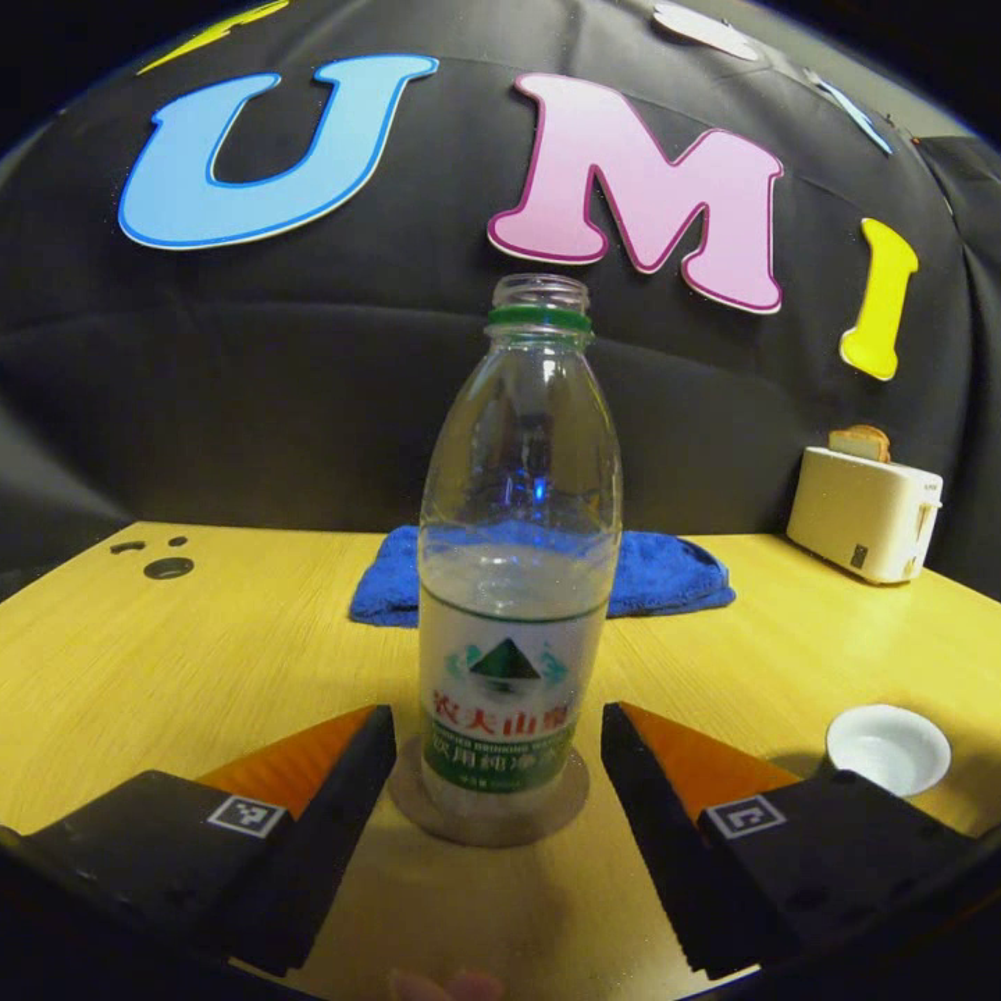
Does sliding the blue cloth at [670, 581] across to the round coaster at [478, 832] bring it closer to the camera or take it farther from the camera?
closer
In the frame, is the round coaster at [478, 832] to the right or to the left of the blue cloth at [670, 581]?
left
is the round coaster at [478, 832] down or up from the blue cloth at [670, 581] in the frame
down
